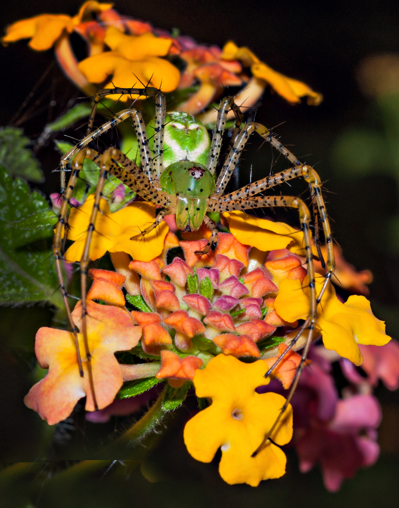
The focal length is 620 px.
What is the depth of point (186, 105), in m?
0.077
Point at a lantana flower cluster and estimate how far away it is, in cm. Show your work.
Position in the image: (200, 330)
Edges: (78, 303), (360, 364)
Apparent span = √((360 - 78)² + (364 - 303)²) = 289 px
True span ≈ 2.5 cm
Distance from the camera = focal length · true span / apparent span = 620 · 2.5 / 289 = 5.4 cm
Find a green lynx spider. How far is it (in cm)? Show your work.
Position in the image: (192, 193)
Edges: (78, 143), (332, 257)
Apparent span = √((332 - 78)² + (257 - 143)²) = 278 px
True span ≈ 3.0 cm
Distance from the camera = focal length · true span / apparent span = 620 · 3.0 / 278 = 6.7 cm
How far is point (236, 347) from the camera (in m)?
0.052
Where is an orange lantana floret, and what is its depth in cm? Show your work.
Position in the image: (66, 366)
Edges: (39, 414), (124, 310)
Apparent span = √((124 - 39)² + (414 - 310)²) = 134 px
True span ≈ 1.1 cm
Distance from the camera = focal length · true span / apparent span = 620 · 1.1 / 134 = 5.1 cm
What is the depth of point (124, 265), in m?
0.060
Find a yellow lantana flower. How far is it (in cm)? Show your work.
Position in the image: (238, 421)
Edges: (219, 355), (255, 486)
Apparent span = √((255 - 219)² + (486 - 355)²) = 136 px
True span ≈ 1.1 cm
Distance from the camera = focal length · true span / apparent span = 620 · 1.1 / 136 = 5.0 cm
